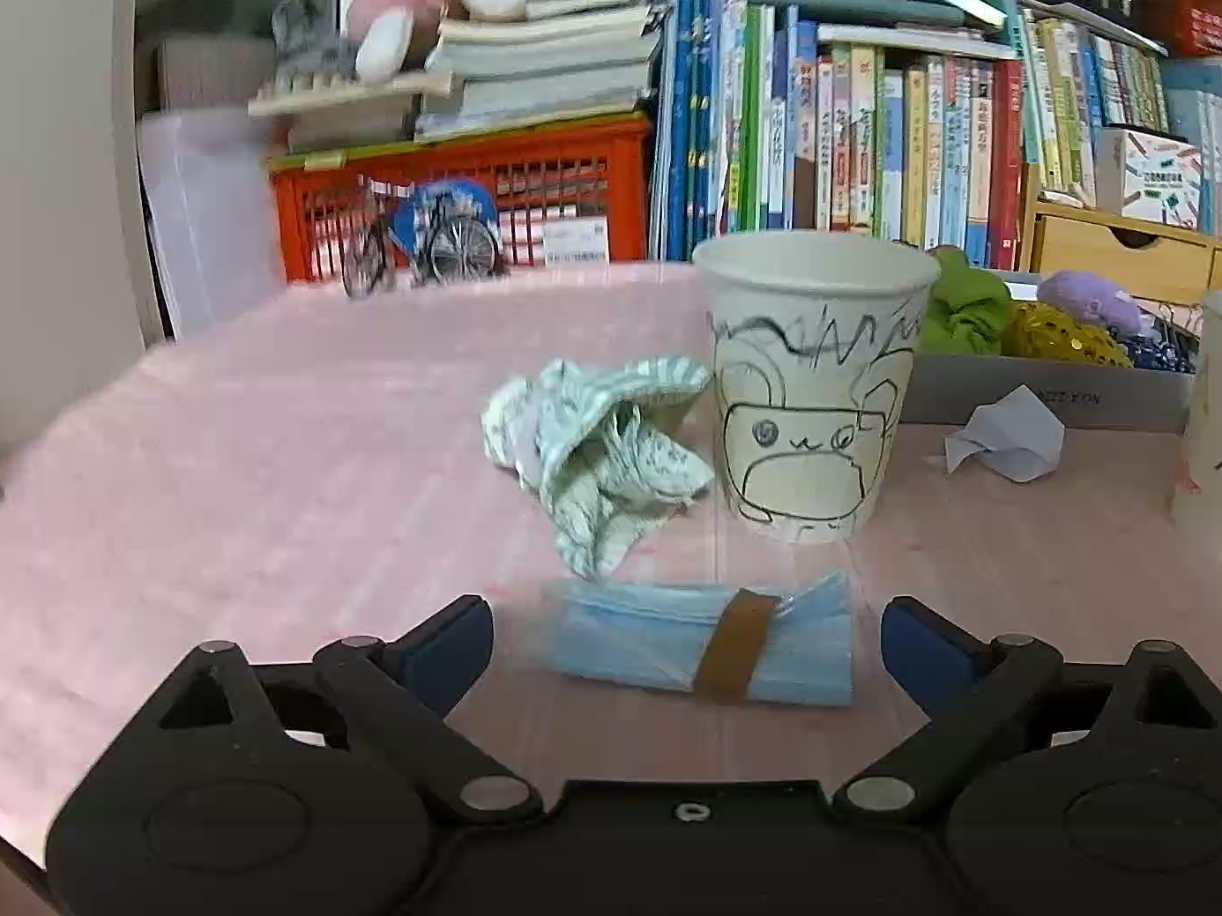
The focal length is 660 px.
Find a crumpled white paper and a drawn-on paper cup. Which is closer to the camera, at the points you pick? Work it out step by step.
Crumpled white paper: pixel (1005, 435), depth ≈ 24.1 cm
Drawn-on paper cup: pixel (811, 391), depth ≈ 18.4 cm
Compare the depths: 18.4 < 24.1
Answer: drawn-on paper cup
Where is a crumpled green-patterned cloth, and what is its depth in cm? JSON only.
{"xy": [599, 453], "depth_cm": 18.2}
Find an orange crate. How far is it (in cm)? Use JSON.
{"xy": [541, 170], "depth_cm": 53.5}
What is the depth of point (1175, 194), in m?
0.534
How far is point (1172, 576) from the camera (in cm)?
18.4
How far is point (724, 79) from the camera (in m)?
0.524
